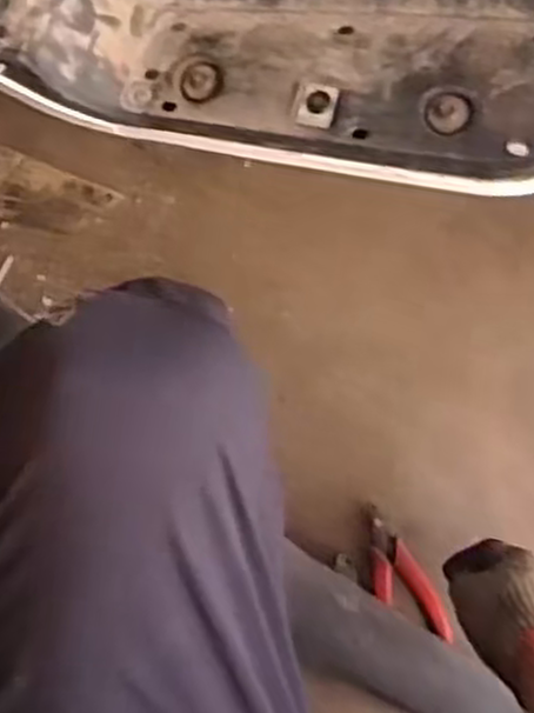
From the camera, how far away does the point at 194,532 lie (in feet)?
1.238

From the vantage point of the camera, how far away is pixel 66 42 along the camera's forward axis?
1.760 ft

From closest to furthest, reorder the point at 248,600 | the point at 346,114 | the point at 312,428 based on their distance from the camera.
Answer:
the point at 248,600 < the point at 346,114 < the point at 312,428

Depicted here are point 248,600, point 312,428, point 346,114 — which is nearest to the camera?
point 248,600

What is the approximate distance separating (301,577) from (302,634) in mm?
45

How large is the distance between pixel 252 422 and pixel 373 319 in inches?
18.03

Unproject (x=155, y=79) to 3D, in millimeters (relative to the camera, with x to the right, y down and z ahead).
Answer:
(-73, -182, 567)

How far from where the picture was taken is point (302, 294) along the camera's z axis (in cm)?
84.8

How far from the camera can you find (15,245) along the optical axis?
0.850 m

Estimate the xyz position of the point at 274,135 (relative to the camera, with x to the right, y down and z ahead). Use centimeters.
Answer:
(0.4, -13.7, 54.0)

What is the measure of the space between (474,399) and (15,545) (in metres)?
0.556

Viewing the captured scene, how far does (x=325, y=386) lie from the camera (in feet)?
2.719

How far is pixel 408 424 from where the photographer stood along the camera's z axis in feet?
2.725

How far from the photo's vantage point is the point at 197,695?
1.282 feet

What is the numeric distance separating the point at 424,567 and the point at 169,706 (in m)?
0.438

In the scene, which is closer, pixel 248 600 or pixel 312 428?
pixel 248 600

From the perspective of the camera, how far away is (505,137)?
52.9 centimetres

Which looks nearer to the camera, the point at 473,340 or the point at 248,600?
the point at 248,600

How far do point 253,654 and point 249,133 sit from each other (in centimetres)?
29.5

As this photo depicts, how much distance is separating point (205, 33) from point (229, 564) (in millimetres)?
353

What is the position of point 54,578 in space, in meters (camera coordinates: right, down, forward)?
(-0.086, 0.087, 0.372)

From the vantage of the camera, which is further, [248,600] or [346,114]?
[346,114]

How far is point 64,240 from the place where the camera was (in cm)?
84.5
